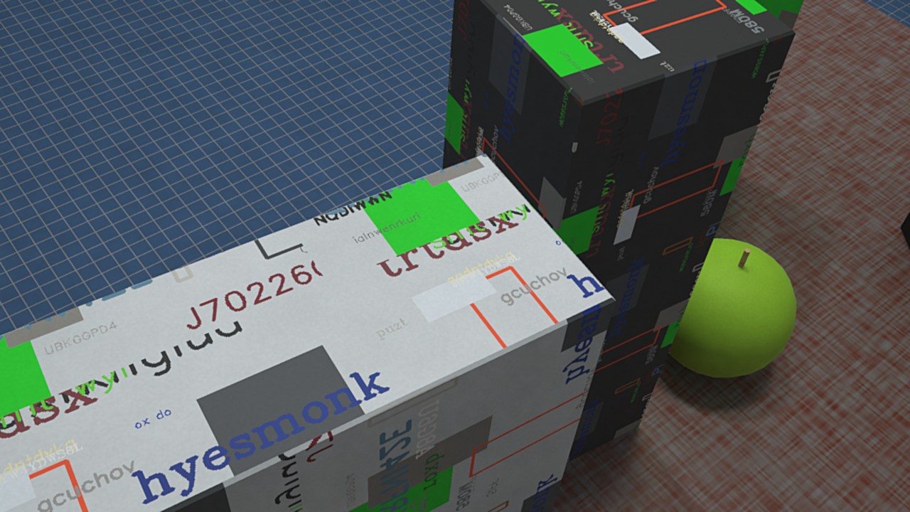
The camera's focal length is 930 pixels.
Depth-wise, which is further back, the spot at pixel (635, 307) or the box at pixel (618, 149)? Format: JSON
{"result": "spot at pixel (635, 307)"}

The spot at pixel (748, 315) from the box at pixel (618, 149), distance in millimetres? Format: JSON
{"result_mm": 173}

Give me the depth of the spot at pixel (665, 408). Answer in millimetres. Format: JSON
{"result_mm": 429}

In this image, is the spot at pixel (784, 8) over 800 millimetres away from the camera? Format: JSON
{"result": false}

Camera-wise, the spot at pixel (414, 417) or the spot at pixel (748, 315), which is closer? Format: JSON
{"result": "spot at pixel (414, 417)"}

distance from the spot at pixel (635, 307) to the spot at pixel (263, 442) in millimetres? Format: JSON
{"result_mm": 187}

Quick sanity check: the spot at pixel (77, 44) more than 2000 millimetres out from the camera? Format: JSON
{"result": false}

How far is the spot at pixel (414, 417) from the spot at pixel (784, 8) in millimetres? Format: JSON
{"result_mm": 279}

